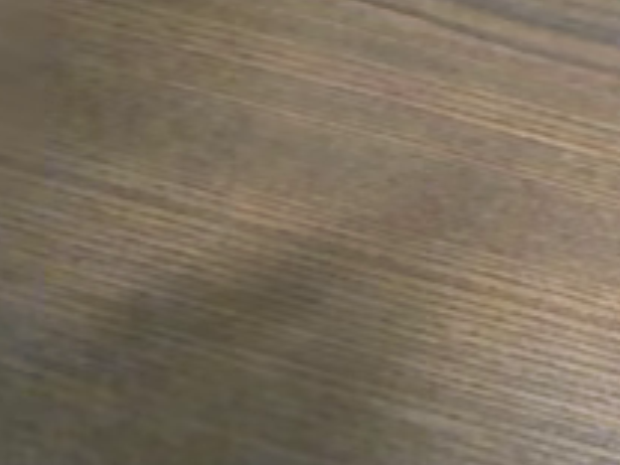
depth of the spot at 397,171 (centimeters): 23
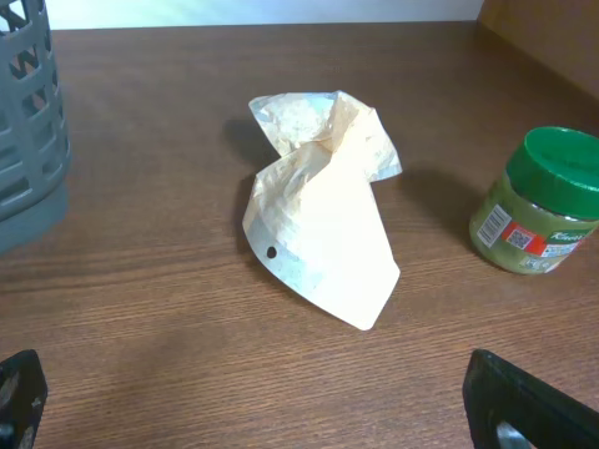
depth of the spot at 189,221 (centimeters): 30
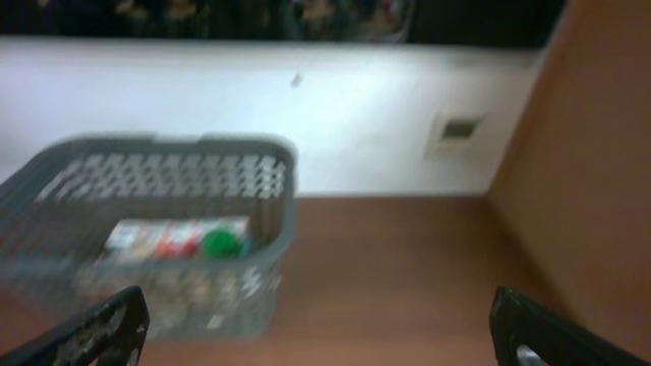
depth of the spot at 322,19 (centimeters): 66
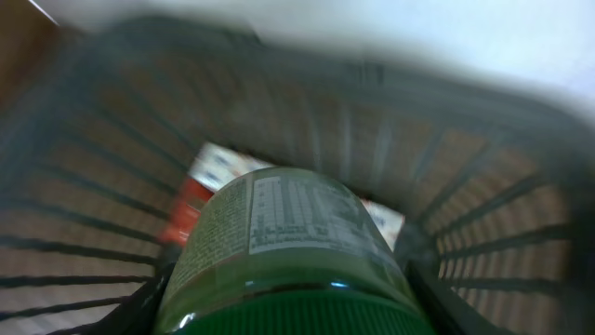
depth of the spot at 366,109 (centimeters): 26
